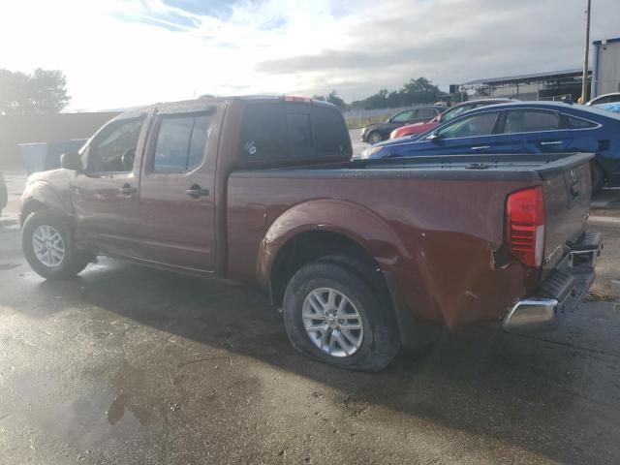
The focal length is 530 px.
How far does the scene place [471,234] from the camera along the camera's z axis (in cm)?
283

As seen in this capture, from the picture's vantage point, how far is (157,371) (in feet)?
12.1

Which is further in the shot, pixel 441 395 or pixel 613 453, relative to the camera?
pixel 441 395

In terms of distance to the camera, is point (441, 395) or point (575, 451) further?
point (441, 395)

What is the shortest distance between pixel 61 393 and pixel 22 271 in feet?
11.7

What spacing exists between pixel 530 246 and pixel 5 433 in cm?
306

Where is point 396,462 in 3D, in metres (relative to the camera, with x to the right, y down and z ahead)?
(0.42, 1.13, 2.61)

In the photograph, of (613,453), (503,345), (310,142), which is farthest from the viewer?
(310,142)

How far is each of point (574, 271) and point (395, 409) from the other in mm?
1409

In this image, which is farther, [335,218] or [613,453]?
[335,218]

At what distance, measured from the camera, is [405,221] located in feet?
9.98

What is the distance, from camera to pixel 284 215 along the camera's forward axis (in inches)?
142

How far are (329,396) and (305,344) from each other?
1.74 ft

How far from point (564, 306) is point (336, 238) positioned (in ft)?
4.67

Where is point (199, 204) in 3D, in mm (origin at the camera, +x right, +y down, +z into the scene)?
(-856, -213, 4121)

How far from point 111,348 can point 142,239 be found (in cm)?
102

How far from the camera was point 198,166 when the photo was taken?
4.14 metres

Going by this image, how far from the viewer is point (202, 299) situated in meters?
5.12

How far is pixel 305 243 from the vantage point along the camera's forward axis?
373 cm

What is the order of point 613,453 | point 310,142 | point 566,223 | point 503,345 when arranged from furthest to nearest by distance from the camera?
point 310,142 → point 503,345 → point 566,223 → point 613,453

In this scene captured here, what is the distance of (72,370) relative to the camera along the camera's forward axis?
3758 mm

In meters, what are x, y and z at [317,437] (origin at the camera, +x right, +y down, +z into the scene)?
(0.04, 1.09, 2.85)

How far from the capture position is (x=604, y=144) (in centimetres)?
794
